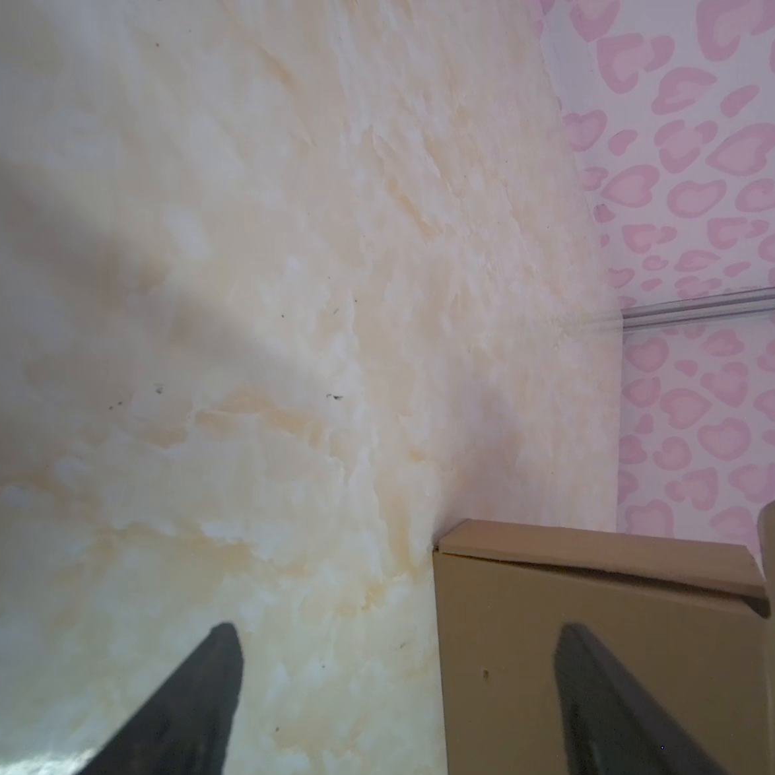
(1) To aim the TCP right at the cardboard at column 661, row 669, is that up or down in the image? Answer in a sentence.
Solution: For the jaws to point directly at the cardboard, the camera frame direction is down.
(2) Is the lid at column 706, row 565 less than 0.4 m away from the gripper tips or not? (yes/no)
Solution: Yes.
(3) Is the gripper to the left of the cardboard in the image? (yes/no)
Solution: Yes.
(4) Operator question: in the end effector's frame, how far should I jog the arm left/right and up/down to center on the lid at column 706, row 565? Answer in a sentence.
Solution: Aligning the claw with the lid at column 706, row 565 in the gripper frame takes 0.140 m right and 0.065 m down.
